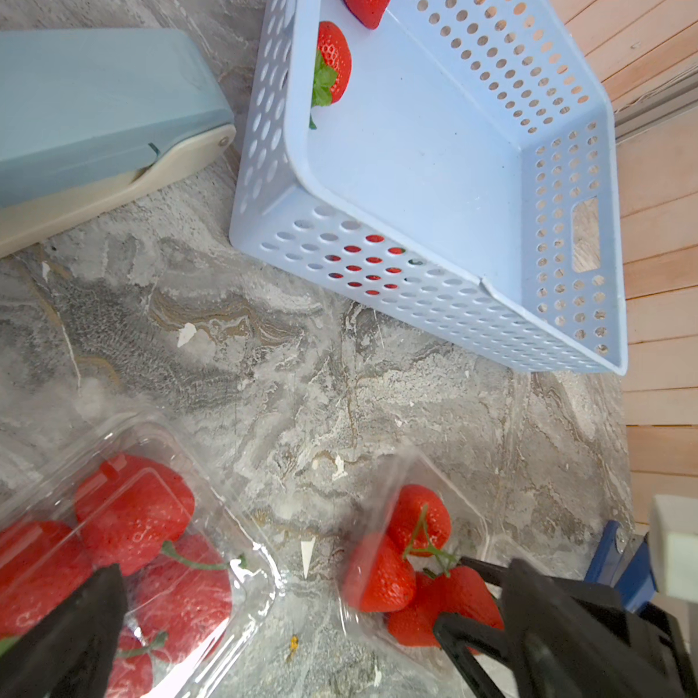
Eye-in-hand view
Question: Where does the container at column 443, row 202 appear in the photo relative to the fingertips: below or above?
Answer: Above.

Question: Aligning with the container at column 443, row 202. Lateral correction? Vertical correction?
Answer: 111 millimeters to the right; 48 millimeters up.

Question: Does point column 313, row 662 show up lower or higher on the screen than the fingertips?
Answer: Lower.

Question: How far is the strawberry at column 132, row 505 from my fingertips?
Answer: Approximately 78 millimeters.

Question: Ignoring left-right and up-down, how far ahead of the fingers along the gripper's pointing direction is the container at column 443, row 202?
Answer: Approximately 284 millimeters.

